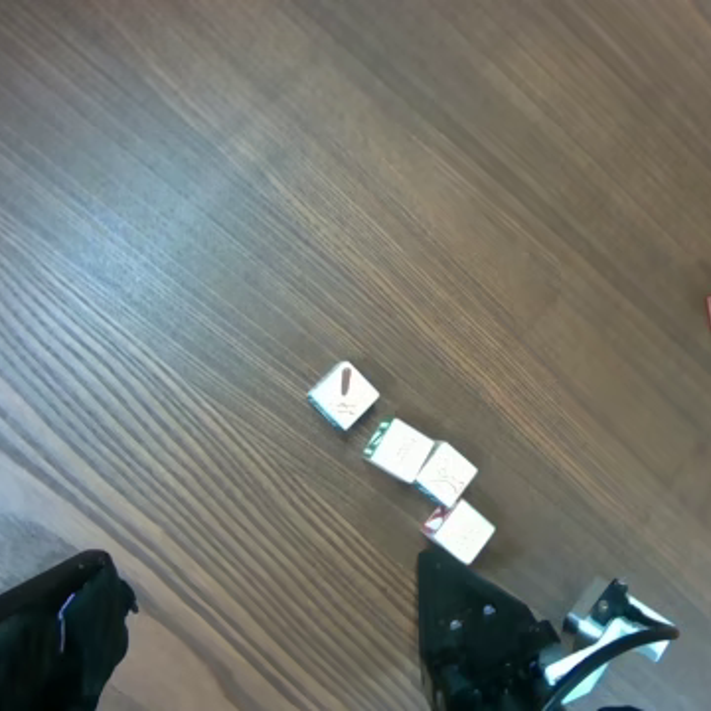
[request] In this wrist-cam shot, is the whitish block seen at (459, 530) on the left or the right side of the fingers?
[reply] right
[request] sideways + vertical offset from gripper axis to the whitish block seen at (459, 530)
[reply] Right: 1.5 centimeters and down: 19.9 centimeters
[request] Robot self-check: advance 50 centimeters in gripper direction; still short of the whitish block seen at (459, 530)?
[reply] No
